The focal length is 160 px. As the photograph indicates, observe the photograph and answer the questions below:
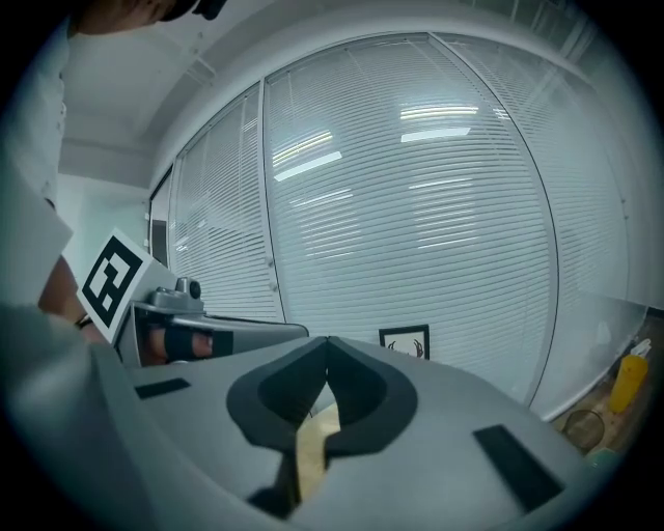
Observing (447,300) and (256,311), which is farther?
(256,311)

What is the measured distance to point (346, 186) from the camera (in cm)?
49.6

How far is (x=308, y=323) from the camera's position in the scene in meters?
0.56

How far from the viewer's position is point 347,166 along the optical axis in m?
0.49

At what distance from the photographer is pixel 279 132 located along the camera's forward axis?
22.40 inches

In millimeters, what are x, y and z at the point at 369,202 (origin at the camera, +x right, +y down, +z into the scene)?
(123, -195, 477)

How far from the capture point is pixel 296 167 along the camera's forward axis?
54.7cm

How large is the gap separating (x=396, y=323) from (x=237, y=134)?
47.63 inches

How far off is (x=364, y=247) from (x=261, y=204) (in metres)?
0.44

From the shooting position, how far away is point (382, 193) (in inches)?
18.24

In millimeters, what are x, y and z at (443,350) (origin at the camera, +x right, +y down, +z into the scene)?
(374, 290, 419)

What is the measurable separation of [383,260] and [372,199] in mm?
199

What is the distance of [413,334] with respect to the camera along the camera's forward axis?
414 millimetres

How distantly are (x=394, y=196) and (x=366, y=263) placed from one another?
23.3cm

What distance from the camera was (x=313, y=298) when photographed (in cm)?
54.8

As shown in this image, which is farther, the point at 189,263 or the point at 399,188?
the point at 189,263

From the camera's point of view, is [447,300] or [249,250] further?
[249,250]
